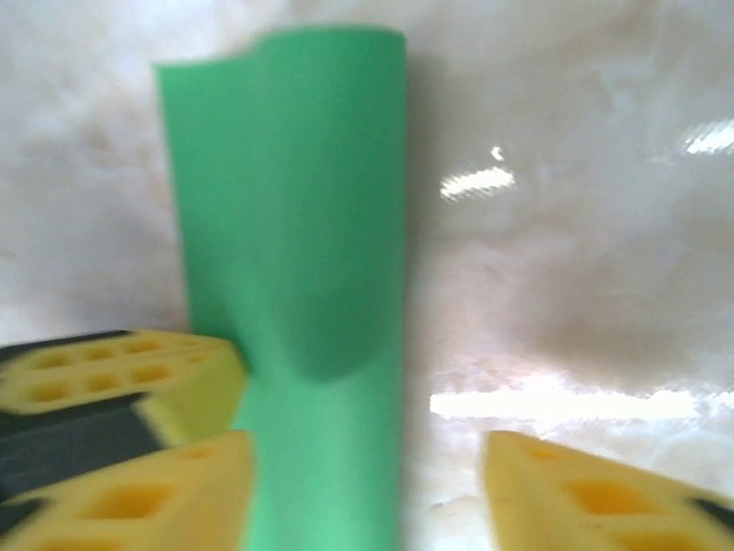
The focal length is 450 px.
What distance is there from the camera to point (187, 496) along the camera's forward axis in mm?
64

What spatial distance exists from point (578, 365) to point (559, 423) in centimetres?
1.7

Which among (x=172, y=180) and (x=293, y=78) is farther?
(x=172, y=180)

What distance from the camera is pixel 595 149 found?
9.2 centimetres

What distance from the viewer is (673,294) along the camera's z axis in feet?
0.310

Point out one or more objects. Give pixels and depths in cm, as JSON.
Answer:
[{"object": "green strip", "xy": [298, 230], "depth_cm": 9.6}]

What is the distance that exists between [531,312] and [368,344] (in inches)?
1.56

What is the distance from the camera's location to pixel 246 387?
0.147m

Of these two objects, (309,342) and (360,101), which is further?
(309,342)

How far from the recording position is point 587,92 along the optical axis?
9.0cm

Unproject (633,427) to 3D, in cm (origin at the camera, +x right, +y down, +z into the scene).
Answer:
(6.3, 3.5, 10.6)

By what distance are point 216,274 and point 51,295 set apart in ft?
0.296

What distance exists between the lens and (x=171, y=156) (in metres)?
0.136

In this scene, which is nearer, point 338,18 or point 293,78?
point 293,78

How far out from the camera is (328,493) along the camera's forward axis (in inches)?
4.85

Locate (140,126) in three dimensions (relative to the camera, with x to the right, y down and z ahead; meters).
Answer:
(-0.070, -0.047, 0.137)

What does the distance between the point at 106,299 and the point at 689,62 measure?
0.610ft

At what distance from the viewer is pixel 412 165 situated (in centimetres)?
10.9
